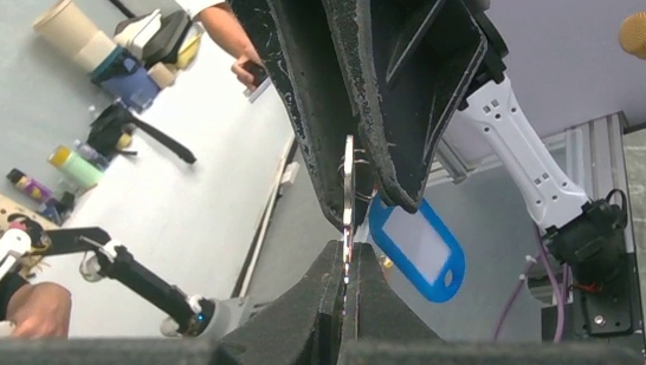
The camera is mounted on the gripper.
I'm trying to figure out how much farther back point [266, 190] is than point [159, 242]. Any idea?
Just about 0.55 metres.
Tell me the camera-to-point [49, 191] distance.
About 2.46 metres from the camera.
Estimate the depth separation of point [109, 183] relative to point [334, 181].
About 2.39 metres further away.
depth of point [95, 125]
Close to 2.67 metres.
